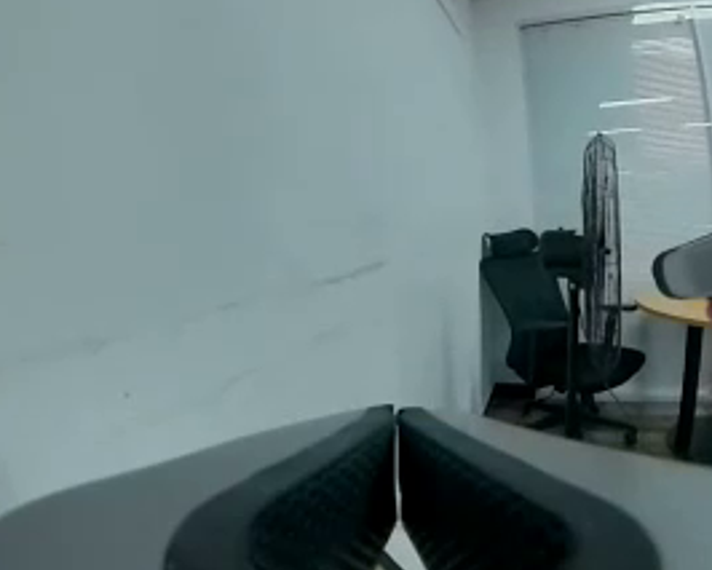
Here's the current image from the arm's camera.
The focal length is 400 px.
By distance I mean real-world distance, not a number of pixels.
Between the spot at (319,285) and the spot at (81,194), what's the distance?
approximately 18.0 in
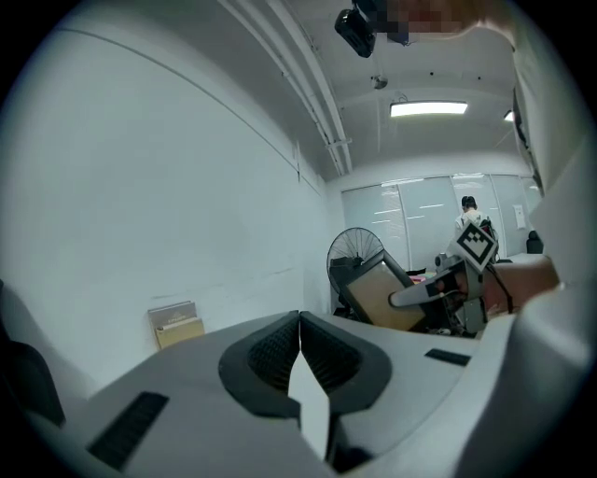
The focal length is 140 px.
Between the spot at (331,234) and the spot at (427,216), what's the distance?
approximately 70.2 in
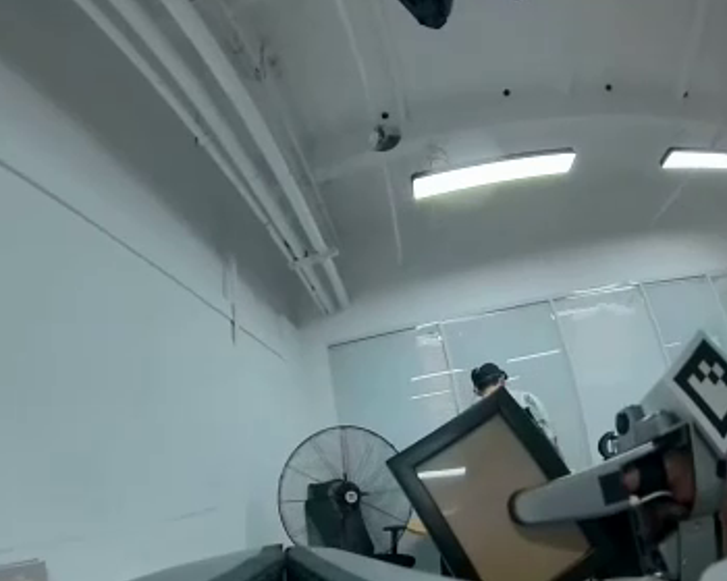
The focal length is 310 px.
Between the spot at (478,231) and the spot at (426,281), what's the distance?
approximately 31.1 in
